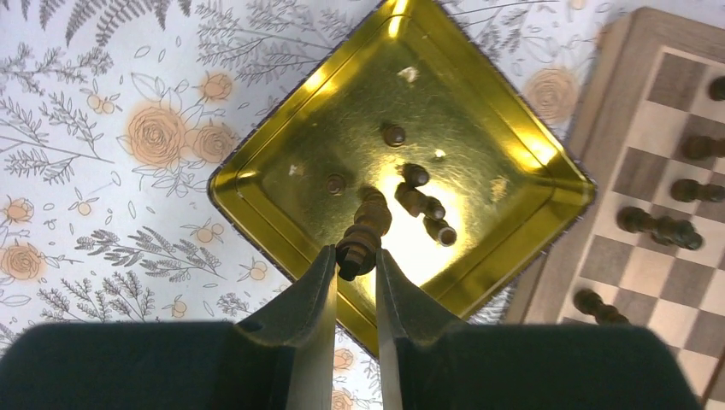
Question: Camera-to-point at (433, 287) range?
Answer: 273 mm.

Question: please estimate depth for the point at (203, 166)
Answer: 261 mm.

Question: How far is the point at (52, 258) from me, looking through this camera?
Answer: 270 mm.

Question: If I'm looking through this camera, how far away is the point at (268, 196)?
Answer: 261 mm.

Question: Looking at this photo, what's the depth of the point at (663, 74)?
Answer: 231 mm.

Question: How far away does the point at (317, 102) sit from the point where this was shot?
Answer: 251 mm.

